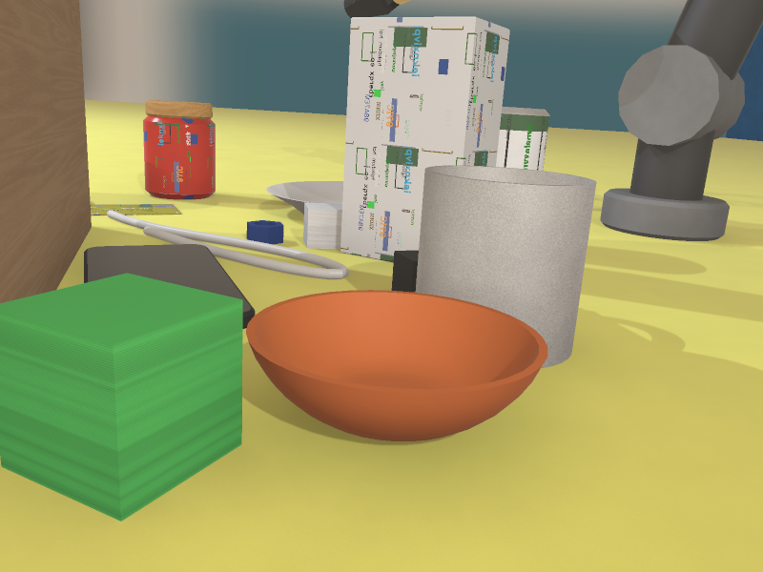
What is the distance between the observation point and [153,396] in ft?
0.574

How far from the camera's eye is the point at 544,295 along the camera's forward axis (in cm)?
28.4

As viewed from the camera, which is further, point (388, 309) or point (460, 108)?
point (460, 108)

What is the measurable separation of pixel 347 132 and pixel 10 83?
236 millimetres

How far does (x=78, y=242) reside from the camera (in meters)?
0.451

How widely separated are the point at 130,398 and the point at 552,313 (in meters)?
0.183

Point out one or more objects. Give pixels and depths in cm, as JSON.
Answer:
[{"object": "mug", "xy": [508, 244], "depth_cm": 27.6}, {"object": "card", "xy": [135, 209], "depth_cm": 60.8}]

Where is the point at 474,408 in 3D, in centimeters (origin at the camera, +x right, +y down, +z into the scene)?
(2.7, 3.6, 19.8)

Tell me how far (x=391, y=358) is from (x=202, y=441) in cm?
9.8

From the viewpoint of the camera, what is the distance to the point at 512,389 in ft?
0.665

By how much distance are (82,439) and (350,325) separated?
4.94 inches

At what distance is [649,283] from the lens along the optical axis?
45.7 cm

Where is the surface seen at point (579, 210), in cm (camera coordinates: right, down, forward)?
(8.3, -3.2, 28.1)

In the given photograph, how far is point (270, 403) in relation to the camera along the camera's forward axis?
0.800ft

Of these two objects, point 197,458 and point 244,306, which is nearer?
point 197,458

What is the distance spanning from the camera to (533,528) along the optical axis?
0.181 metres

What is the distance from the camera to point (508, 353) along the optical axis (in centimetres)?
25.2

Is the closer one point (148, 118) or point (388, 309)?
point (388, 309)
